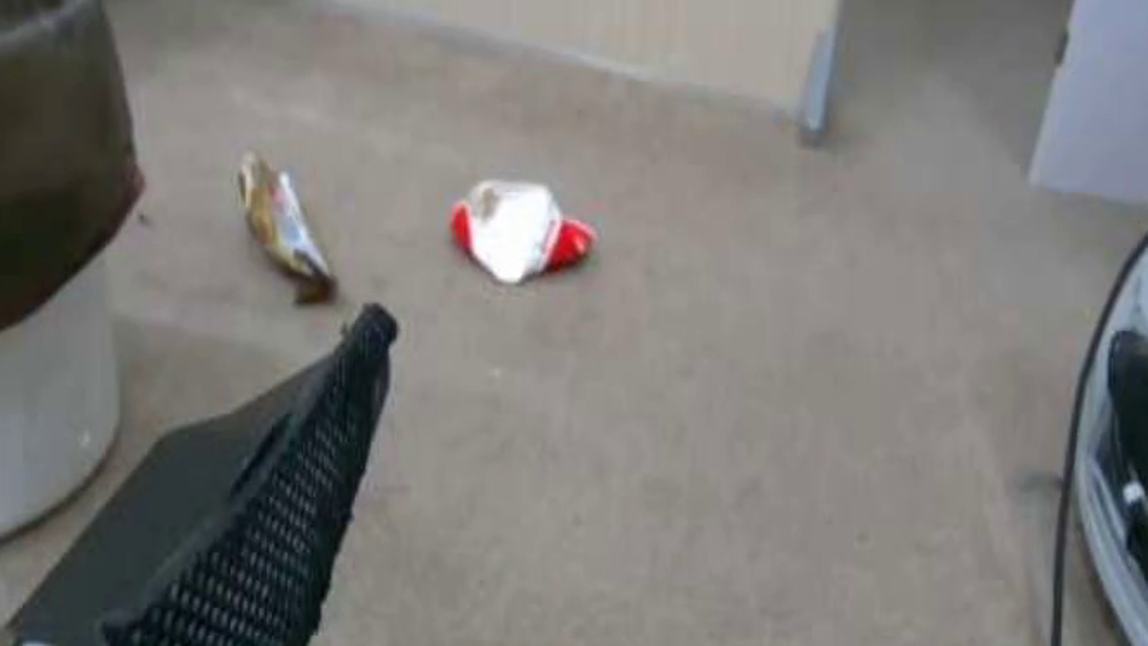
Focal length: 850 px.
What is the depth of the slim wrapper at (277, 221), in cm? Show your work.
Physical size ≈ 16.8 cm
Opposite edges: (249, 155), (312, 301)
Size in pixels = √((312 - 249)² + (301 - 155)²) = 159 px
Depth = focal length × physical size / size in pixels = 850 × 16.8 / 159 = 89.8 cm
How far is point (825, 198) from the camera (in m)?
1.262
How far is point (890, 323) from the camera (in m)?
1.011
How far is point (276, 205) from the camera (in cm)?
92.0
